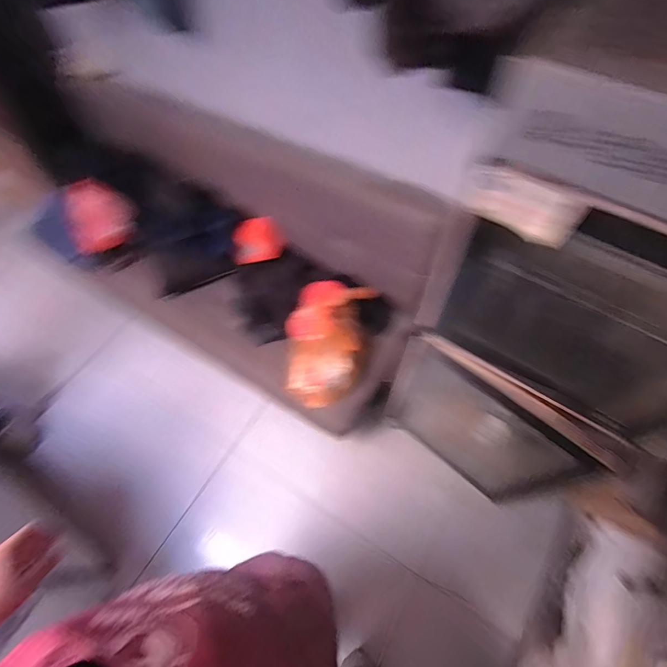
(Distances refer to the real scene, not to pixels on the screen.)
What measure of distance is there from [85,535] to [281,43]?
1.843 meters

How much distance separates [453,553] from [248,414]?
0.906 meters

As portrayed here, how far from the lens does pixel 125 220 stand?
4.634ft

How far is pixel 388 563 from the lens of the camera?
4.663ft

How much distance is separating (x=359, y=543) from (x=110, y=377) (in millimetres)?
1255

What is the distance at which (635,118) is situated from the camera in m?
0.366

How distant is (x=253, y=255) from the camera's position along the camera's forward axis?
4.538ft

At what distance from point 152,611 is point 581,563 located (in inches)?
46.01

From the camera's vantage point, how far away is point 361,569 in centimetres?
144.0

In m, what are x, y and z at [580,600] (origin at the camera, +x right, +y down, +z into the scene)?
(0.655, 0.708, 1.014)

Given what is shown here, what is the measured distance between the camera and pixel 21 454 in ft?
4.827

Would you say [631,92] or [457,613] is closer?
[631,92]

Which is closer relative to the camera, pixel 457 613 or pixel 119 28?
pixel 119 28

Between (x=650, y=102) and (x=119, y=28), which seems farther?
(x=119, y=28)

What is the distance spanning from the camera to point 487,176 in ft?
1.636

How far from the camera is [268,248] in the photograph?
4.459 feet

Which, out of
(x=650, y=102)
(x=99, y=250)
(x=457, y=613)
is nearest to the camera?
(x=650, y=102)

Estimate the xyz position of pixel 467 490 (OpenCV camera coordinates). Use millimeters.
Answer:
(484, 566, 1383)

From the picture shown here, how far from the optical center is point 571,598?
1.025m

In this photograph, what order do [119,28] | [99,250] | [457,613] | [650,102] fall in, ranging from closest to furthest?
1. [650,102]
2. [119,28]
3. [457,613]
4. [99,250]

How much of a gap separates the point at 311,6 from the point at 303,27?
5.6 cm

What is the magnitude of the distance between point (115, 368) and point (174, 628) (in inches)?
61.64

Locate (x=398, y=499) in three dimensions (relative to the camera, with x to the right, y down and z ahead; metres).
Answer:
(0.252, 0.647, 1.482)
